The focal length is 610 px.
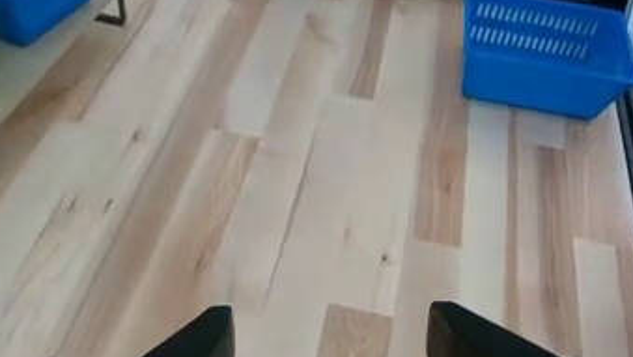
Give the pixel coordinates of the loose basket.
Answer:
(546,51)

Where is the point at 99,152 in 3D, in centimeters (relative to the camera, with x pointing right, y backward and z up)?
(-18.1, -49.6, 2.2)

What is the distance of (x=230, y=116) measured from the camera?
544mm

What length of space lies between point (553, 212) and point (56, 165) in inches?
16.14

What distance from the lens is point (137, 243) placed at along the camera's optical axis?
1.440 ft

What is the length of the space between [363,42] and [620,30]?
242 mm

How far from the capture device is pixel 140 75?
568mm

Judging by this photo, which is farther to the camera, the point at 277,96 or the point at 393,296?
the point at 277,96

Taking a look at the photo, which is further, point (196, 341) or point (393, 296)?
point (393, 296)

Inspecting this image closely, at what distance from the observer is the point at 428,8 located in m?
0.70

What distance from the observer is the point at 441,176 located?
52.4 centimetres

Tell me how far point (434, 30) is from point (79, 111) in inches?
14.92

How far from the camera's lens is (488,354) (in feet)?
0.27

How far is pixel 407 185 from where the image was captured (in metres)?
0.51

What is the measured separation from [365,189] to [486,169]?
114mm

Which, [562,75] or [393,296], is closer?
[393,296]

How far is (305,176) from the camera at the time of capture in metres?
0.51

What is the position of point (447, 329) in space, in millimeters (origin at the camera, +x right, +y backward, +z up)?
(20, -95, -24)
